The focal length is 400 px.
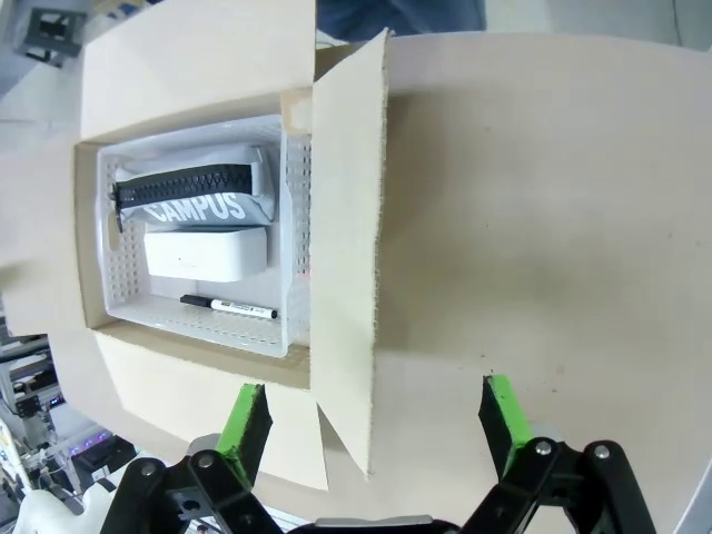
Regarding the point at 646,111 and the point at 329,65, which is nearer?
the point at 646,111

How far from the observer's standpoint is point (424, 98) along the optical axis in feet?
1.124

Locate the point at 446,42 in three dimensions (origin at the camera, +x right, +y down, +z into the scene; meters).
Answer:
(0.082, -0.219, 0.324)

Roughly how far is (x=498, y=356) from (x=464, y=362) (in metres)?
0.034

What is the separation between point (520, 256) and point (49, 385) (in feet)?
7.433

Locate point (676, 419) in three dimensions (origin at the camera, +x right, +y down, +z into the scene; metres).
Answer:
(0.325, 0.145, 0.299)

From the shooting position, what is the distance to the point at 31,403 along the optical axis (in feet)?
4.920

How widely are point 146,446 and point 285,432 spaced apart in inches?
17.46

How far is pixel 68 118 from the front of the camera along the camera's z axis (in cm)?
185.4

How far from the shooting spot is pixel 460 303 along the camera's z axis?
36.7cm

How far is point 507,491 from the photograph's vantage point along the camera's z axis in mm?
81

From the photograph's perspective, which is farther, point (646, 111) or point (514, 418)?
point (646, 111)

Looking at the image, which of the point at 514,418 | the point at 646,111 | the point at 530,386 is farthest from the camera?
the point at 530,386

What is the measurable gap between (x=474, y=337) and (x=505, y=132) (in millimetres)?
191

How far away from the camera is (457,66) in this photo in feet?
1.066

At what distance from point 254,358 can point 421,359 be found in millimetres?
167

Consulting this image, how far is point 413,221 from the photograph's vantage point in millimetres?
369

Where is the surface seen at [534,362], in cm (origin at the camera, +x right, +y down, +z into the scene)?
(16.6, 7.9, 34.9)

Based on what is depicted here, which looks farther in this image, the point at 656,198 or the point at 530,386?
the point at 530,386

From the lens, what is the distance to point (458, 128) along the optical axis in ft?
1.104

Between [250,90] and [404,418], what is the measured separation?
35.4 cm

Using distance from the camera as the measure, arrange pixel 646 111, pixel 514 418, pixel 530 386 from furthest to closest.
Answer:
1. pixel 530 386
2. pixel 646 111
3. pixel 514 418

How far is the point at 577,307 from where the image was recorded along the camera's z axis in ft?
1.067
